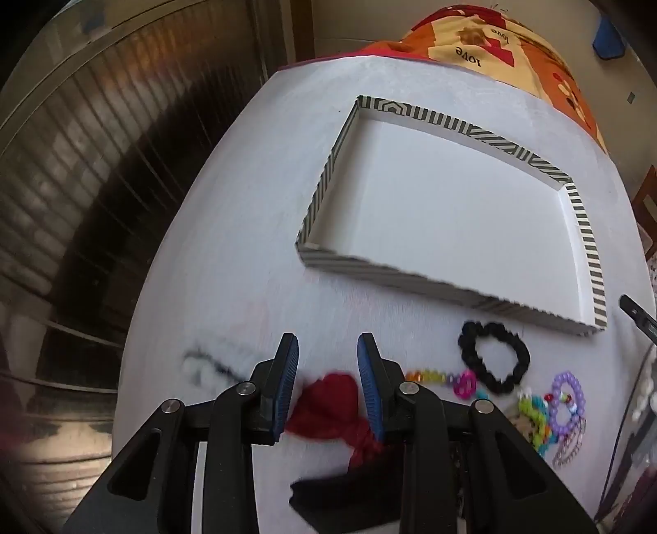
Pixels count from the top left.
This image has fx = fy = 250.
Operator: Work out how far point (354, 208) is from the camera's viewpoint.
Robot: 225 mm
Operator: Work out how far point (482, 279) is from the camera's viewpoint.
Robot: 197 mm
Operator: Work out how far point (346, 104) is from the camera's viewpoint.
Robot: 285 mm
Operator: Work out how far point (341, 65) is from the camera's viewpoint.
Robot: 285 mm
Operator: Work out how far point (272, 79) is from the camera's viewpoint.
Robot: 318 mm
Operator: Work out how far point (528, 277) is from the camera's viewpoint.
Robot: 196 mm
